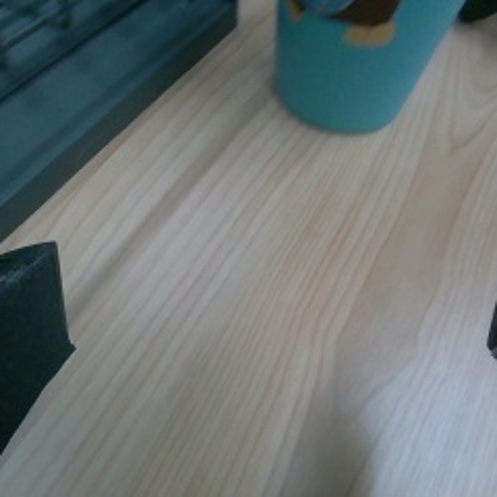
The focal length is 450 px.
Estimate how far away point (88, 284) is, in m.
0.148
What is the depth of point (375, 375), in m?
0.137
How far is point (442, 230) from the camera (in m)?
0.168
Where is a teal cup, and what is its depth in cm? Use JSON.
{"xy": [357, 46], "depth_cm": 15.5}
